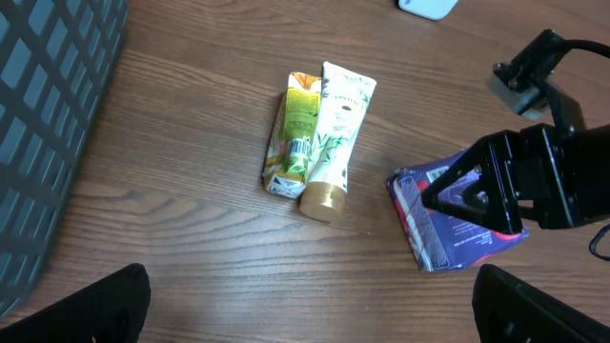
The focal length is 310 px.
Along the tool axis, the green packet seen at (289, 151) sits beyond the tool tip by 0.22 meters.
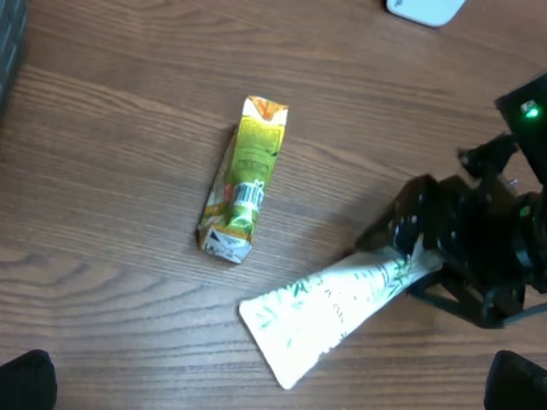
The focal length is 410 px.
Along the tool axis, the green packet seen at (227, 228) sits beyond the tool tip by 0.21 meters.
